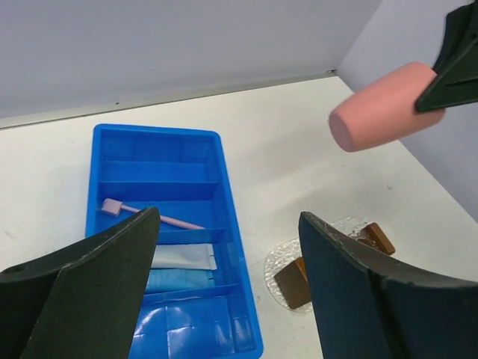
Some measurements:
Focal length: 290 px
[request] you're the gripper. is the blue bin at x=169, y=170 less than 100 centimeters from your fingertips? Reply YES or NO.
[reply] YES
